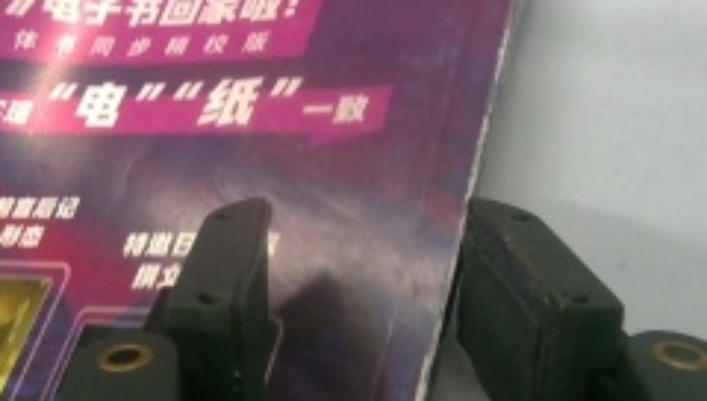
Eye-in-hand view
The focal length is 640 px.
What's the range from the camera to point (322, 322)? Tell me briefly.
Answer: Roughly 0.101 m from the viewpoint.
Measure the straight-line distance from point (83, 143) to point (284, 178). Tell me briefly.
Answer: 0.045 m or so.
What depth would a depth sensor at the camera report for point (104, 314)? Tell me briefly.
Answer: Around 0.100 m.
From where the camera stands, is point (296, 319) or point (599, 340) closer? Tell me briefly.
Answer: Point (599, 340), by the look of it.
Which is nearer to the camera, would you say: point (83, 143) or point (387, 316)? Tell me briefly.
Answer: Point (387, 316) is closest.
